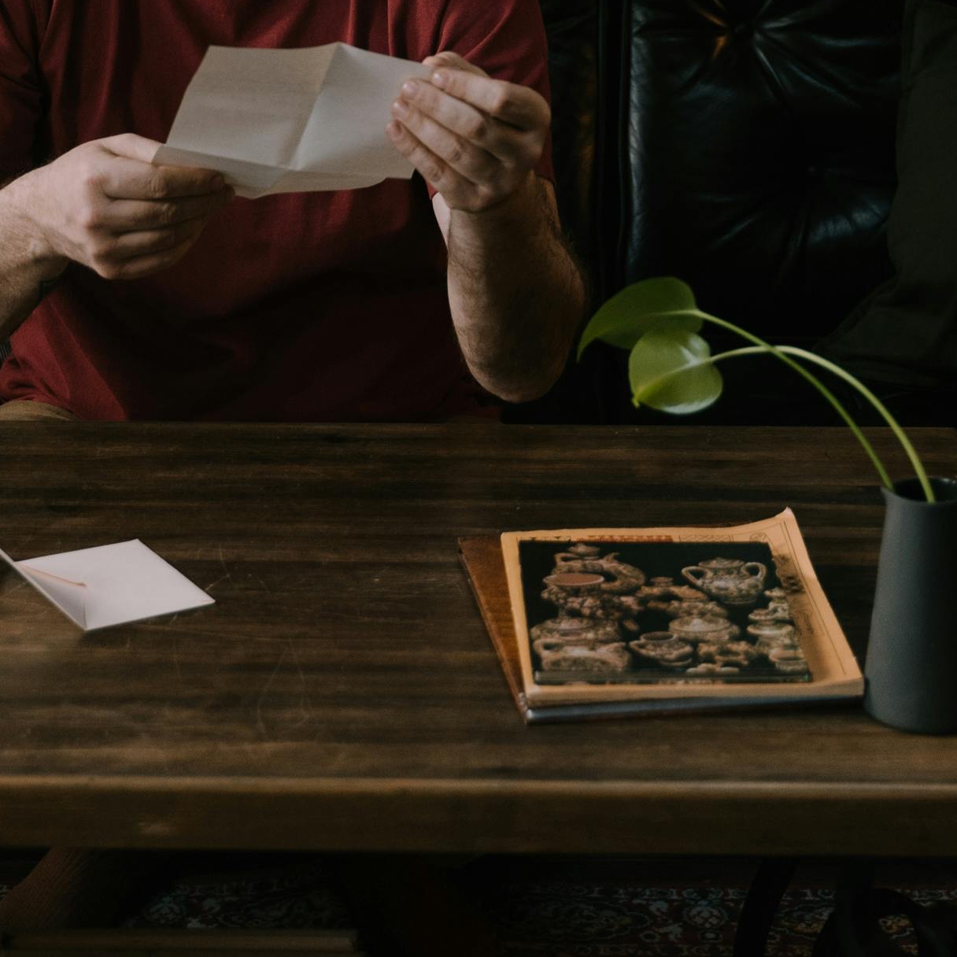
I'm curious how long the magazine at (673, 615) is. I need it in m. Answer in JSON. Answer: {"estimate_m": 0.25}
The gray vase — depth? I need it in m. Answer in JSON. Answer: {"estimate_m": 1.45}
